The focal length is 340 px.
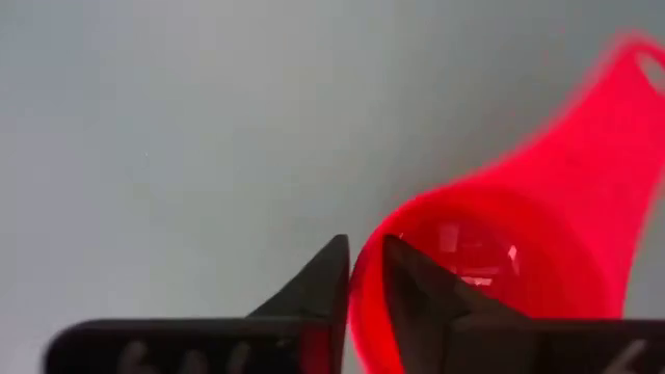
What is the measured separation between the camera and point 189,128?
14.2 cm

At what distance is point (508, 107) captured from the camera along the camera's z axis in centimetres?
12.6

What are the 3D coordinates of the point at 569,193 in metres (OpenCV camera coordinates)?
(0.082, 0.001, 0.117)

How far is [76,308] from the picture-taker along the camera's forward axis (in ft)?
0.487

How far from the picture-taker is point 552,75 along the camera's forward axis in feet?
0.409

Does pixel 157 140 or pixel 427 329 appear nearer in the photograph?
pixel 427 329

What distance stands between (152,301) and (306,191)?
0.083 meters

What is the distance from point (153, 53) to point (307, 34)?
69mm

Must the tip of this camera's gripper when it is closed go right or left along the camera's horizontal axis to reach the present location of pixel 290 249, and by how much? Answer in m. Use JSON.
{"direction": "left", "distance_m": 0.028}

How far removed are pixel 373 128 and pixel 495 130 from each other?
4.6 centimetres

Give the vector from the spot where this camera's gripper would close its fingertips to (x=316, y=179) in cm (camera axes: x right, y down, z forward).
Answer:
(-1.8, -2.3, 2.5)

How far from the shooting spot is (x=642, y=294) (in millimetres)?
122

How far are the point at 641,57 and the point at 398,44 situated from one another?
3.46 inches

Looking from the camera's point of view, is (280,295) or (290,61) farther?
(290,61)

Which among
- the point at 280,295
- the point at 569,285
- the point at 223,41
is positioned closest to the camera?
the point at 280,295

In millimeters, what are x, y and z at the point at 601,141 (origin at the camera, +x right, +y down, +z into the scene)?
(93, -17, 116)

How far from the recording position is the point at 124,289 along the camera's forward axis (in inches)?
5.73

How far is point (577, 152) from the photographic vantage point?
0.117 m

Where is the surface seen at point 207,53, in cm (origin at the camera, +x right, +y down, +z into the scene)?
(-5.4, -5.8, 14.2)

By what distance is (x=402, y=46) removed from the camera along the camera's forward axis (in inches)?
5.14

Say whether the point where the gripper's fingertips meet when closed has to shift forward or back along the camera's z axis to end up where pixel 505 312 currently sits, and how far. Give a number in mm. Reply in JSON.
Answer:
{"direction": "back", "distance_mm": 49}

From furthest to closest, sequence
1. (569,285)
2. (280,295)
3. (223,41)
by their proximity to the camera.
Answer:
(223,41), (569,285), (280,295)

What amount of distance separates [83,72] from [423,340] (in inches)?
6.93

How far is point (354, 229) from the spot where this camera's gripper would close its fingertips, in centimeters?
2.4

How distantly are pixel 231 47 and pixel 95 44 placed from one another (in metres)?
0.065

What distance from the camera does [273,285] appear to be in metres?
0.137

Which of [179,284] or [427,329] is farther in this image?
[179,284]
